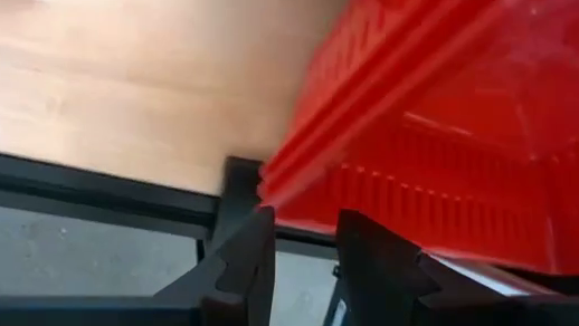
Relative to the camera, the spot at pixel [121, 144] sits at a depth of 5.4 inches.
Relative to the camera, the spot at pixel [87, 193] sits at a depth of 5.4 inches.
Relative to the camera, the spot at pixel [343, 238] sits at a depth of 3.8 inches.
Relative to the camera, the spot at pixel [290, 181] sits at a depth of 4.2 inches.
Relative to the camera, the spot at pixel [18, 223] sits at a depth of 33.9 inches.
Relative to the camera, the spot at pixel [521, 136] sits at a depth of 7.3 inches.
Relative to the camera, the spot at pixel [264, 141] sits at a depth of 6.0 inches.
